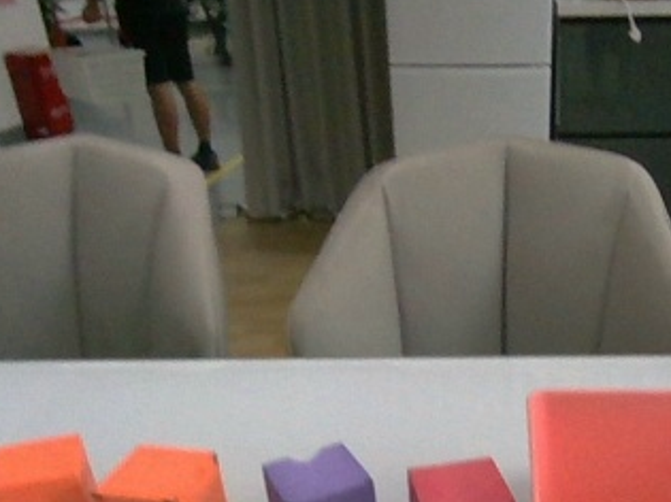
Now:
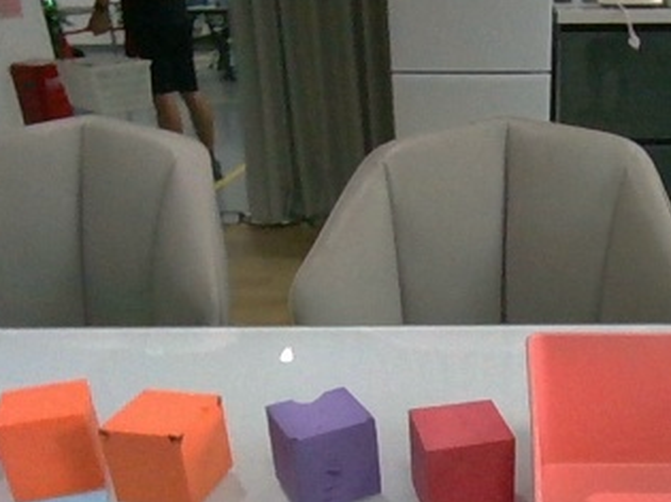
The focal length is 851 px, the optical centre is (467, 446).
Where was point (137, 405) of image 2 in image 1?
[132, 464]
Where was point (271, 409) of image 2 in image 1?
[268, 468]
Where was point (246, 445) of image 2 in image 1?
[242, 499]
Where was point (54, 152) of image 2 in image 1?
[47, 174]
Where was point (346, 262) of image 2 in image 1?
[343, 289]
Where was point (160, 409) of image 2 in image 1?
[155, 469]
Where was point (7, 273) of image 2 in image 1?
[1, 296]
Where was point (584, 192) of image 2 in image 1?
[585, 214]
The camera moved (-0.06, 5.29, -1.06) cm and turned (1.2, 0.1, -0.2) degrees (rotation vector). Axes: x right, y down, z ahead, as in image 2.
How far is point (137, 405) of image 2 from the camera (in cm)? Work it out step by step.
In image 1: (132, 464)
Lens distortion: small
With the camera's turn undone = (132, 464) rotated by (-1.2, -0.1, 0.2) degrees = (130, 481)
Parallax in y = 481 - 405 = 76 px
Pixels from centre = 481 - 446 = 35 px
Depth = (focal length * move down - pixels from centre * move ahead) / parallax = (851 * 5.29 - 35 * (-1.06)) / 76 = (4501.79 - (-37.1)) / 76 = 4538.89 / 76 = 59.7 cm
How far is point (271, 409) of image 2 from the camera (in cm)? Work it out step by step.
In image 1: (268, 468)
Lens distortion: small
With the camera's turn undone = (268, 468) rotated by (-1.2, -0.1, 0.2) degrees = (266, 485)
Parallax in y = 485 - 409 = 76 px
Pixels from centre = 485 - 446 = 39 px
Depth = (focal length * move down - pixels from centre * move ahead) / parallax = (851 * 5.29 - 39 * (-1.06)) / 76 = (4501.79 - (-41.34)) / 76 = 4543.13 / 76 = 59.8 cm
